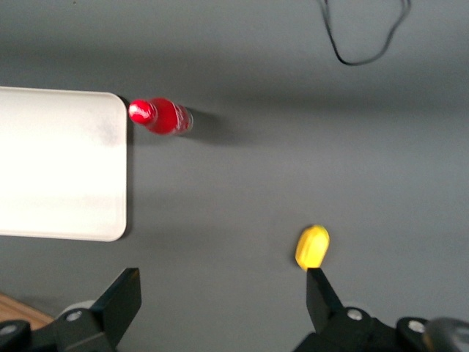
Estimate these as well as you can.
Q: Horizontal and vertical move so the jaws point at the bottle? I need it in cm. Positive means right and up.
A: -8.6, +10.1
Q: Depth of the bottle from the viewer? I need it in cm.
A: 35.5
